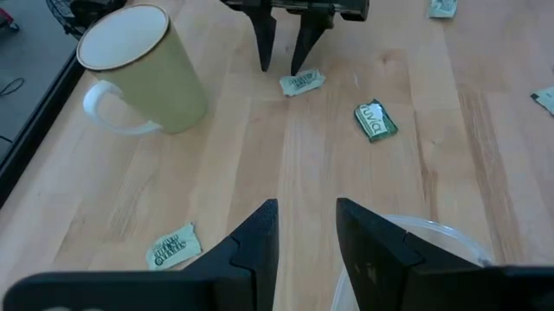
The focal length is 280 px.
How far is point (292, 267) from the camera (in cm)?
25.2
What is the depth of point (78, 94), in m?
0.430
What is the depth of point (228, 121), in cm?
34.7
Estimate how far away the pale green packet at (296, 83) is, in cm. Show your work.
Physical size ≈ 5.2 cm
Edges: (282, 88), (322, 75)
Size in pixels = √((322 − 282)² + (88 − 75)²) = 42 px
Distance = focal length × physical size / size in pixels = 280 × 5.2 / 42 = 34.7 cm
